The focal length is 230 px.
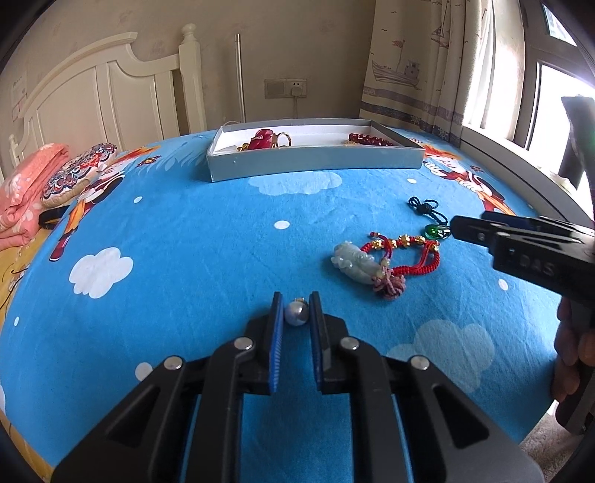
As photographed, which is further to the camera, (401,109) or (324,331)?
(401,109)

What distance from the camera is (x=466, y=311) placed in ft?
0.394

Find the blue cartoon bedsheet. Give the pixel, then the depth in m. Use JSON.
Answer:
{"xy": [186, 242], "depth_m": 0.172}

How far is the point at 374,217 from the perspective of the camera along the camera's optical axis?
0.640 ft

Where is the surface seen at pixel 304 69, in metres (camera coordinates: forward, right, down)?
(0.744, 0.031, -0.725)

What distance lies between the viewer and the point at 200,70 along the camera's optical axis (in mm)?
670

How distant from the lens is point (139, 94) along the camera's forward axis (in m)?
0.637

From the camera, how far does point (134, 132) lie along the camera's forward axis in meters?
0.745

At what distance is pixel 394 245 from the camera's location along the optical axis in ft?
0.534

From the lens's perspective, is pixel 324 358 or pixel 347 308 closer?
pixel 324 358

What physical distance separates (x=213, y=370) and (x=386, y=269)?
110 mm

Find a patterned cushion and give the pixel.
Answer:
[74, 175]

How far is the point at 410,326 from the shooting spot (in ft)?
0.384

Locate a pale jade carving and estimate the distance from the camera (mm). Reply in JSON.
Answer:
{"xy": [351, 260], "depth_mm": 141}

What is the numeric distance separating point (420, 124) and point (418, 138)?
0.216 m

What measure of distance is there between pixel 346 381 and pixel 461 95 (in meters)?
0.621

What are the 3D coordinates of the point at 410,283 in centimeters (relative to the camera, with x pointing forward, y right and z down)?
(14.0, 7.8, 2.6)

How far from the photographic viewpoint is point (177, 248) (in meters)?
0.166

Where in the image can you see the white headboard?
(93, 86)

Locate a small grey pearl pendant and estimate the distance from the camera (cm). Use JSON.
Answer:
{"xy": [296, 313], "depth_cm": 11.5}

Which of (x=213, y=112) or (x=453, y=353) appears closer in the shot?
(x=453, y=353)

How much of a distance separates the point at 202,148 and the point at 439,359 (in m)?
0.411

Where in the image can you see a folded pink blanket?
(26, 186)
